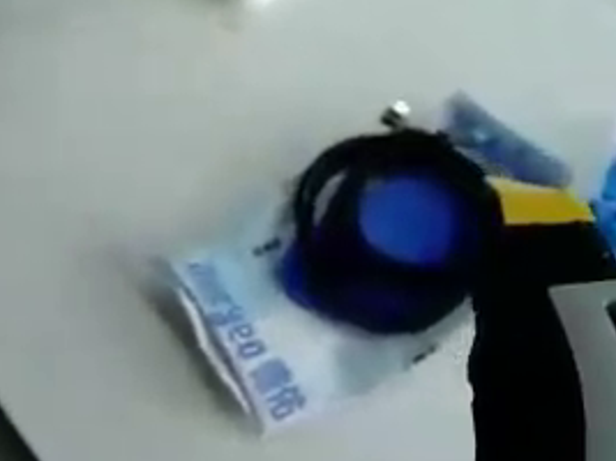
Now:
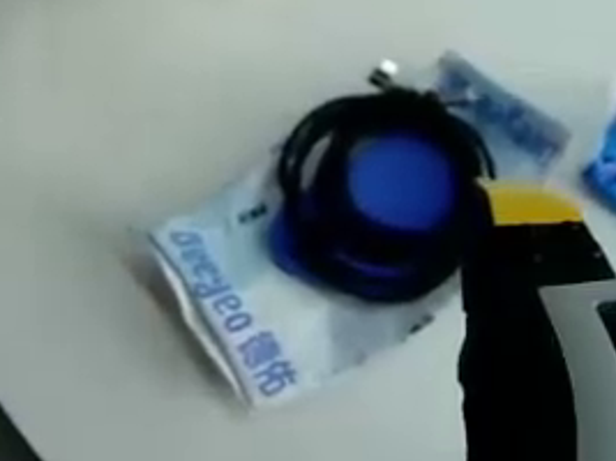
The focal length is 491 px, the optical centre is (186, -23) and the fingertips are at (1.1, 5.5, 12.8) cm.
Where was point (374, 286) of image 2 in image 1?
[383, 318]
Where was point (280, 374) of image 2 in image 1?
[289, 400]
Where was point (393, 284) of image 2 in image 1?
[400, 316]
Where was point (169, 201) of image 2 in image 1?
[186, 232]
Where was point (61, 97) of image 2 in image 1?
[78, 125]
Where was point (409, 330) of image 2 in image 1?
[414, 359]
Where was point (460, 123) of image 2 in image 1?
[468, 163]
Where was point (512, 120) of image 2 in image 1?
[518, 159]
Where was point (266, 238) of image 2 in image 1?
[279, 271]
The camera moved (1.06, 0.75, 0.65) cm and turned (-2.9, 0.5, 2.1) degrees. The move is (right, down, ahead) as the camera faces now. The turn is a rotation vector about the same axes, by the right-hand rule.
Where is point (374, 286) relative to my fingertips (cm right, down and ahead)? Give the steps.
In image 1: (383, 318)
Lens distortion: too large to triangulate
Depth ≈ 17.2 cm
Right of the camera ≈ 8.2 cm
Down from the camera ≈ 13.6 cm
Offset = (right, down, depth) − fingertips = (8.2, 13.6, 17.2) − (1.1, 5.5, 12.8) = (7.1, 8.1, 4.4) cm
Between the fingers? no
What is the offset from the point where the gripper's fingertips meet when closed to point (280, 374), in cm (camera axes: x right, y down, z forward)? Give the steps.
In image 1: (289, 400)
Lens distortion: too large to triangulate
Depth ≈ 14.4 cm
Right of the camera ≈ 3.7 cm
Down from the camera ≈ 15.7 cm
Offset = (right, down, depth) − fingertips = (3.7, 15.7, 14.4) − (1.1, 5.5, 12.8) = (2.6, 10.2, 1.6) cm
Between the fingers? no
